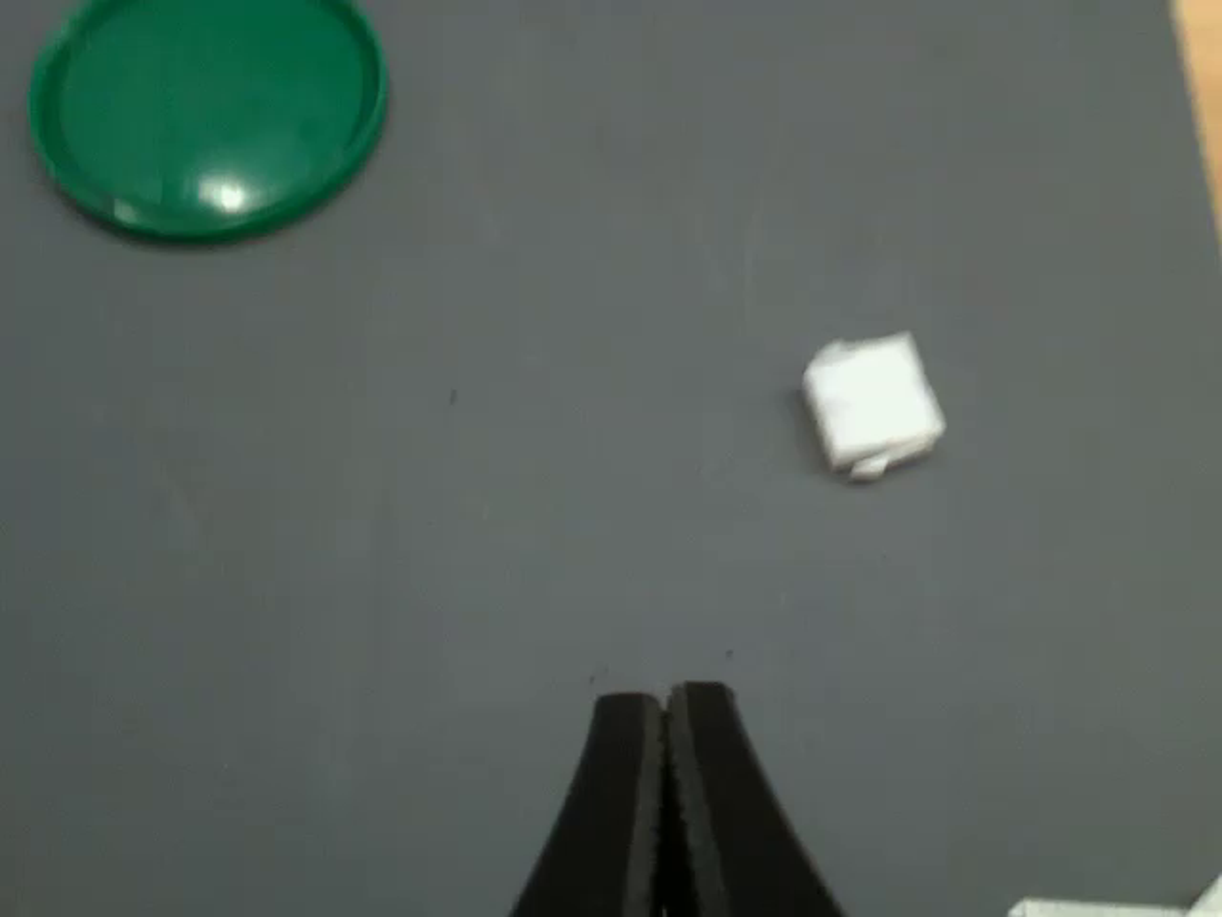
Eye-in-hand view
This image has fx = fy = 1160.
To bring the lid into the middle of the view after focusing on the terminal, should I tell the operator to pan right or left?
left
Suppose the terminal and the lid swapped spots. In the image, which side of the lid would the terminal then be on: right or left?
left
